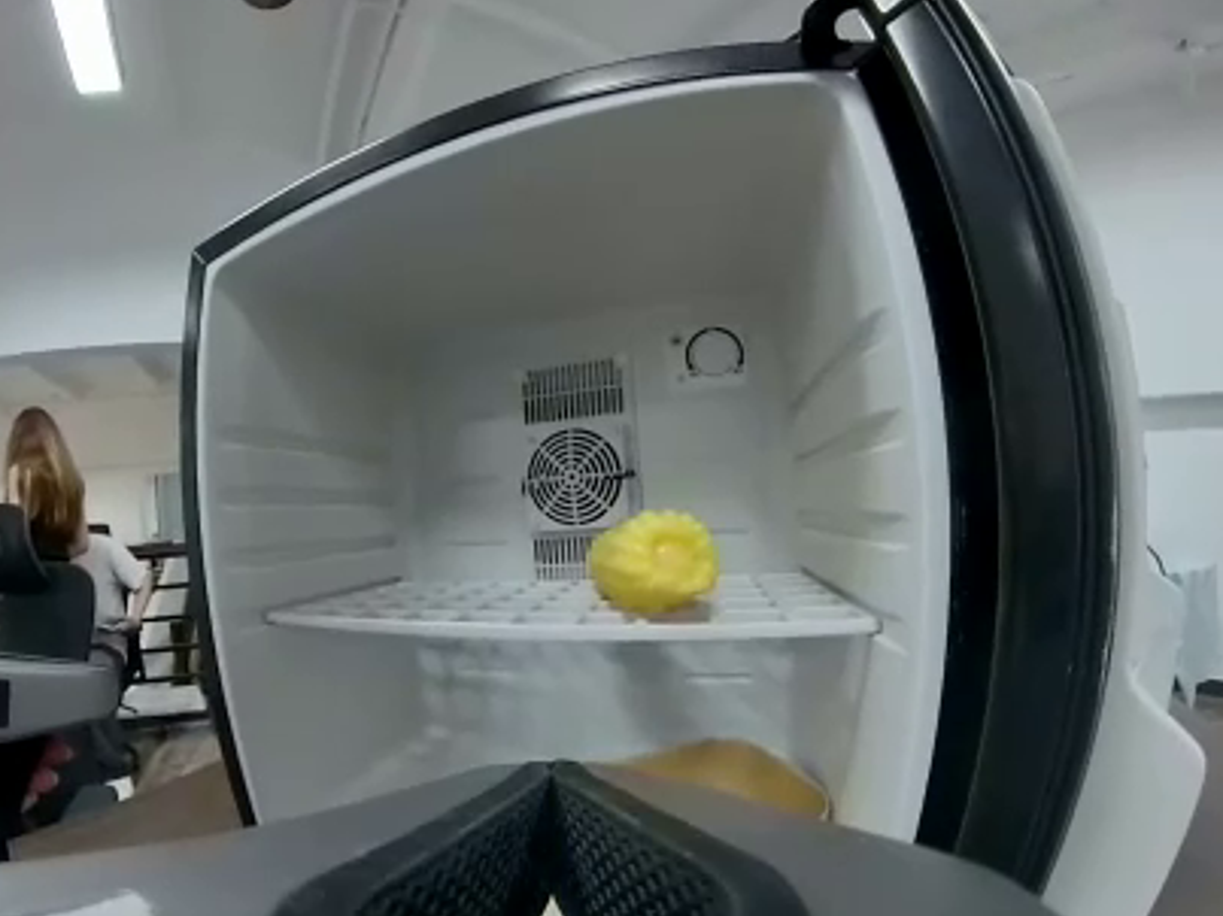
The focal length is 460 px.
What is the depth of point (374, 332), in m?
0.366
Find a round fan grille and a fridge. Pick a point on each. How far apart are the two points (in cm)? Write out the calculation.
Round fan grille: at (578, 474), depth ≈ 38.9 cm
Fridge: at (781, 292), depth ≈ 29.8 cm
Gap across the image ≈ 19.5 cm
Depth gap = 38.9 - 29.8 = 9.1 cm
Total distance = sqrt(gap across the image^2 + depth gap^2) = sqrt(19.5^2 + 9.1^2) = 21.5 cm
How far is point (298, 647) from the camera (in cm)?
30.4
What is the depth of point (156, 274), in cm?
192.4
